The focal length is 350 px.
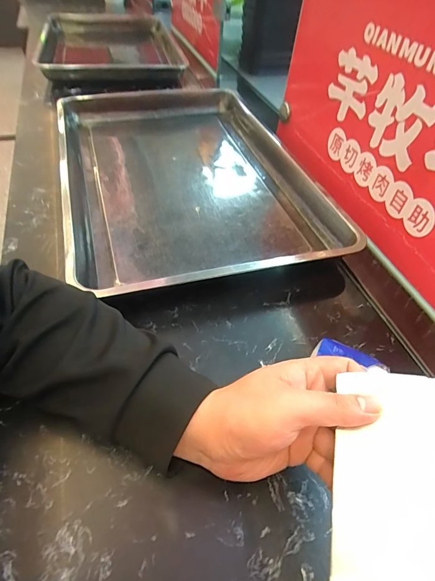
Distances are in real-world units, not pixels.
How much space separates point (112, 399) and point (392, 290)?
1.341ft

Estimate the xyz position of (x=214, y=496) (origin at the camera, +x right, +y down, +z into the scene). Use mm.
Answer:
(-2, 174, 295)

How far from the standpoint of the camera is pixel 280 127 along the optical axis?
668mm

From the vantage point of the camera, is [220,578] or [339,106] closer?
[220,578]

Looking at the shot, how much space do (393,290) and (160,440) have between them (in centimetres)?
38.6

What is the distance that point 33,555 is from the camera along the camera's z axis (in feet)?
0.850

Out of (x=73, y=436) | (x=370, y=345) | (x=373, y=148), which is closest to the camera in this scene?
(x=73, y=436)

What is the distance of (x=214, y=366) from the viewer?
37.9cm

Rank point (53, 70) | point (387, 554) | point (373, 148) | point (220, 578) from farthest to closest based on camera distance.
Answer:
point (53, 70)
point (373, 148)
point (220, 578)
point (387, 554)

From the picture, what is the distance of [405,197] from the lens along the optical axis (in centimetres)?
44.4

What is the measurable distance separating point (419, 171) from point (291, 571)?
0.429 meters

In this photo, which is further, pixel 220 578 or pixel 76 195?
pixel 76 195

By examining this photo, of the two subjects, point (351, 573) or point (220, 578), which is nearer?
point (351, 573)

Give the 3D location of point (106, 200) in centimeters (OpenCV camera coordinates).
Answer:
(-17.6, -14.2, 55.1)

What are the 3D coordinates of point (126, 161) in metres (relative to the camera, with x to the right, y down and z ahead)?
(-0.160, -0.226, 0.610)

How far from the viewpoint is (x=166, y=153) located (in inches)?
25.73

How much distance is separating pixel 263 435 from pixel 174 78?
0.795 m

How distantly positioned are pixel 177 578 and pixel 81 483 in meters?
0.105

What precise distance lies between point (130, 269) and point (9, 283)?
0.170m

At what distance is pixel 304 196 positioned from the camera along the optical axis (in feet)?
1.862

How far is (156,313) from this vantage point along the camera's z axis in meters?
0.415

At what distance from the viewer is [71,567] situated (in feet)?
0.842

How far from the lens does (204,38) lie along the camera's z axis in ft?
2.818
